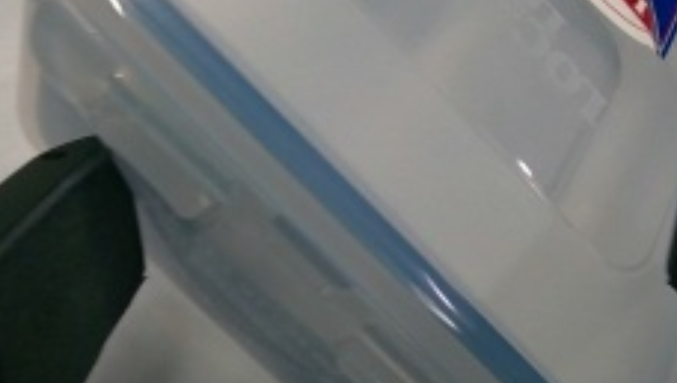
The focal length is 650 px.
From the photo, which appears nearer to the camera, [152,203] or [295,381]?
[152,203]

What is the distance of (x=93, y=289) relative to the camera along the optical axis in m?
0.09

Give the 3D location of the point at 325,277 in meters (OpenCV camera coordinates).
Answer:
(-0.002, 0.011, 0.082)

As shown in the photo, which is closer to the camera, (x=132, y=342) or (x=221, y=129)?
(x=221, y=129)

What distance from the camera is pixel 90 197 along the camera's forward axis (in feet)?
0.28

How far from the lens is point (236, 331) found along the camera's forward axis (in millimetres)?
131

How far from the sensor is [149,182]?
3.63 inches

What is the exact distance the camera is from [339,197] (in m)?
0.08

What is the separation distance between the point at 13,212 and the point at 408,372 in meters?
0.05

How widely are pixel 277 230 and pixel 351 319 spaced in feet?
0.05

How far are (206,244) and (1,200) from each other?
0.03 metres

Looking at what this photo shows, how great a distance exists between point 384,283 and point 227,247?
0.078ft

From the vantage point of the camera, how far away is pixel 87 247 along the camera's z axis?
86 mm

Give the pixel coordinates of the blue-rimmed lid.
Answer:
(387, 126)

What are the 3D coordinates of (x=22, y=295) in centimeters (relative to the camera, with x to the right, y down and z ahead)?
(-3.5, 1.1, 7.2)

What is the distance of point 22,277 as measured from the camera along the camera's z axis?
7.2 centimetres

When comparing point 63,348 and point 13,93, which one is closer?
point 63,348

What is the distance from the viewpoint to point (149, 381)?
0.429 ft
